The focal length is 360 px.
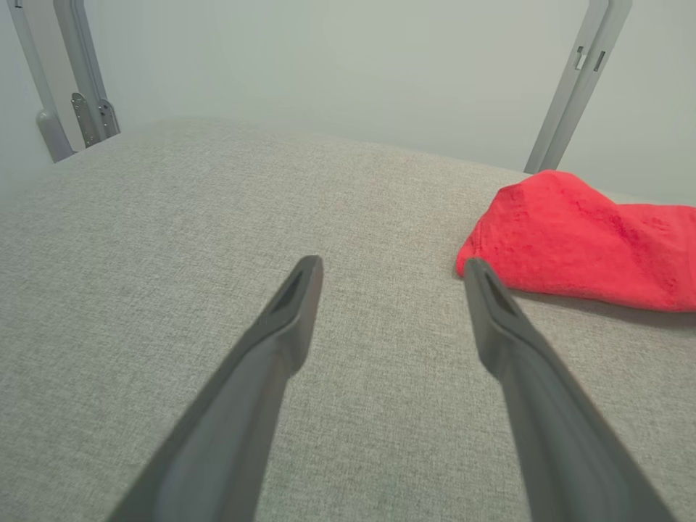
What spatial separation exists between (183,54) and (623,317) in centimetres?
88.6

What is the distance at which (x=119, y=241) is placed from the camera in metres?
0.27

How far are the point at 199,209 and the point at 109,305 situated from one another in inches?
4.12

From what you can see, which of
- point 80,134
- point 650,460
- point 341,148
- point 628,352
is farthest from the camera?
point 80,134

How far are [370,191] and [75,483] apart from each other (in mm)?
278

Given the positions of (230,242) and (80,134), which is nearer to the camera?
(230,242)

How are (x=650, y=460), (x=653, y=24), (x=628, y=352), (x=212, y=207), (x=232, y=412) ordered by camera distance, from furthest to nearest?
(x=653, y=24) > (x=212, y=207) > (x=628, y=352) > (x=650, y=460) > (x=232, y=412)

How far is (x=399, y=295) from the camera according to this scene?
0.24m

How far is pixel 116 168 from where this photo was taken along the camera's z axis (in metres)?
0.35

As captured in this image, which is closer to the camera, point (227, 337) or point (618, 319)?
point (227, 337)

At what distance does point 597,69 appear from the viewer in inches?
23.69

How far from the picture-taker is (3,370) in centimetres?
19.4

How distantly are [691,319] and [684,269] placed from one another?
5.0cm

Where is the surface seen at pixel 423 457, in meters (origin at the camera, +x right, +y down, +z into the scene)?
(0.037, 0.095, 0.170)

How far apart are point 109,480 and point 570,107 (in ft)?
2.75

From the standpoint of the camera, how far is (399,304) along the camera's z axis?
23.3 cm

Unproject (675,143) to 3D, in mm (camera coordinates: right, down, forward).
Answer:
(667, -239, 639)

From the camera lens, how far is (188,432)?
0.06 m

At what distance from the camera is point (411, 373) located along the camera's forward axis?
0.651 feet

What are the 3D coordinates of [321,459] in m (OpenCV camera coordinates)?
(-0.012, 0.093, 0.170)

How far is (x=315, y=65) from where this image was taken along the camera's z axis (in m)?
0.70

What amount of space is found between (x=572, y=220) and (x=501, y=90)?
20.71 inches

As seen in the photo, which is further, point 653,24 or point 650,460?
point 653,24
